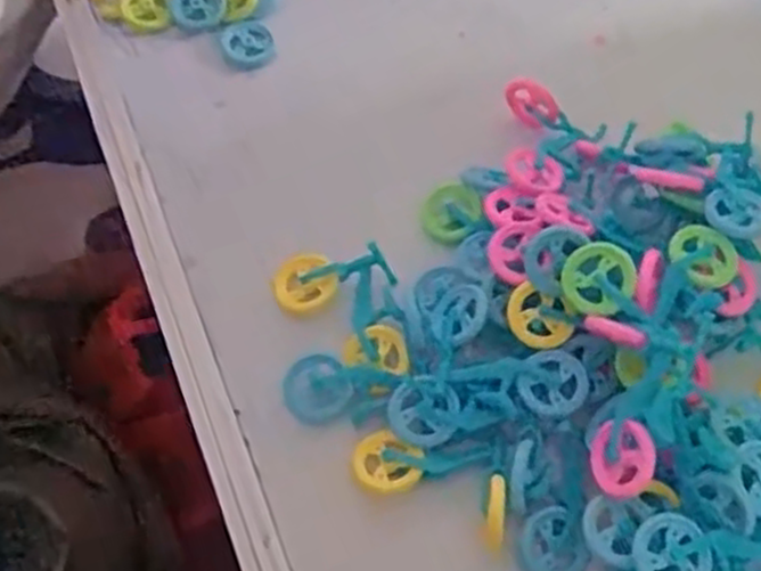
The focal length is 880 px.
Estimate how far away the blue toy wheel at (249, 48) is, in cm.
46.9
